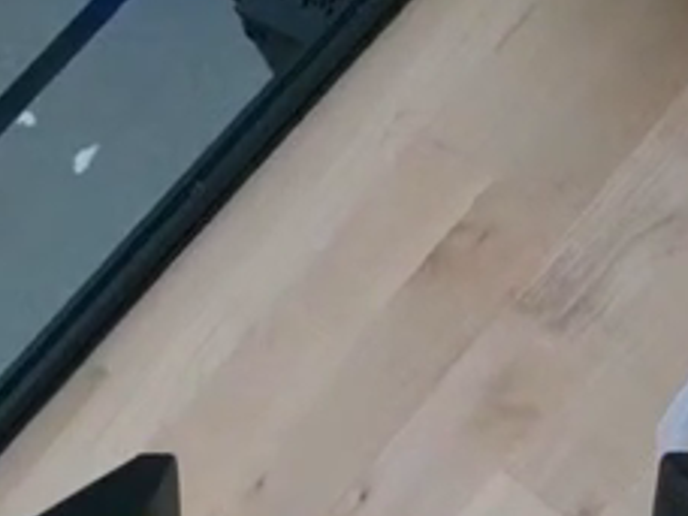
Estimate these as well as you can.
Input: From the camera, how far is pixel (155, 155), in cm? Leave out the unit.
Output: 167
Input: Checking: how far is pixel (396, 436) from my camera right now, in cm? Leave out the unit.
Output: 45
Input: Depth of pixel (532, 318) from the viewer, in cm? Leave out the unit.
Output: 45
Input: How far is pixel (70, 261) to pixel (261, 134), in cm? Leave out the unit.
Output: 118
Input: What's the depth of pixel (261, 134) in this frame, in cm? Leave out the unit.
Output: 53
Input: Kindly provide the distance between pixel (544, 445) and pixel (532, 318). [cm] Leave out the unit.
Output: 6
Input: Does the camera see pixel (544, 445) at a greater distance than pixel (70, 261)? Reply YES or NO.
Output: NO
